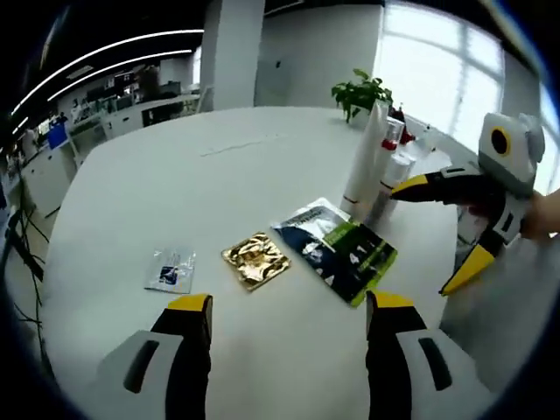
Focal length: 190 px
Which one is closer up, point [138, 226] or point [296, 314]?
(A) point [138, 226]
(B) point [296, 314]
B
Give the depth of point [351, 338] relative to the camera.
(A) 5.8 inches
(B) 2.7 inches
A
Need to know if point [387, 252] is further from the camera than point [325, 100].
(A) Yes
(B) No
B
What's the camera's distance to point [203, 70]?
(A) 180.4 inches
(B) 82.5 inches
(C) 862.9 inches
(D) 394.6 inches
B
